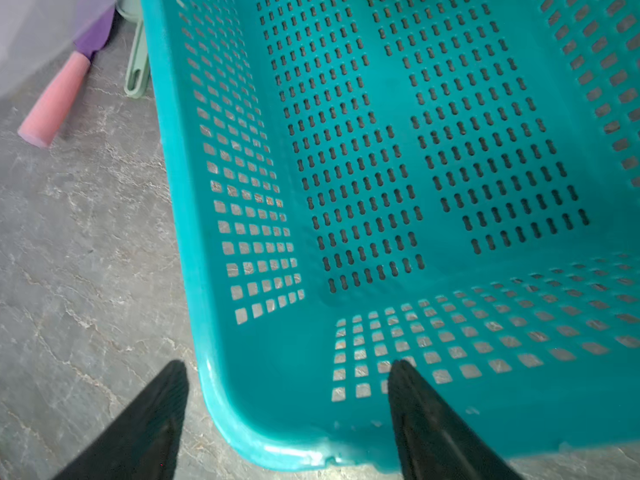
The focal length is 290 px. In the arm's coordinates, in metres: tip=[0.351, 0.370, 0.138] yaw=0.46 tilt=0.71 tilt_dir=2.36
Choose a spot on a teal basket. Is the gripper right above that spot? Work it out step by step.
Teal basket: pixel (430, 165)
Going straight down, the gripper lands at: (324, 332)
Error right in the image ≈ 0.075 m
Error up in the image ≈ 0.106 m
Image right, in the arm's axes = (cos(yaw), sin(yaw)) = (cos(0.46), sin(0.46)) = (0.896, 0.444)
Image up, in the arm's axes = (-sin(yaw), cos(yaw)) = (-0.444, 0.896)
Move = error right × image right + error up × image up = 0.075 × (0.896, 0.444) + 0.106 × (-0.444, 0.896) = (0.020, 0.128) m
New position = tip + move = (0.351, 0.370) + (0.020, 0.128) = (0.371, 0.498) m
Length of the move = √(0.020² + 0.128²) = 0.130 m
Lined up (within 0.02 m)? 0.130 ≥ 0.02, so no
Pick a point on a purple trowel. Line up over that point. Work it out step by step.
Purple trowel: pixel (46, 117)
Going straight down, the gripper lands at: (324, 332)
Error right in the image ≈ -0.275 m
Error up in the image ≈ 0.177 m
Image right, in the arm's axes = (cos(yaw), sin(yaw)) = (cos(0.46), sin(0.46)) = (0.896, 0.444)
Image up, in the arm's axes = (-sin(yaw), cos(yaw)) = (-0.444, 0.896)
Move = error right × image right + error up × image up = -0.275 × (0.896, 0.444) + 0.177 × (-0.444, 0.896) = (-0.325, 0.036) m
New position = tip + move = (0.351, 0.370) + (-0.325, 0.036) = (0.026, 0.406) m
Length of the move = √((-0.325)² + 0.036²) = 0.327 m
Lined up already (within 0.02 m)? 0.327 ≥ 0.02, so no
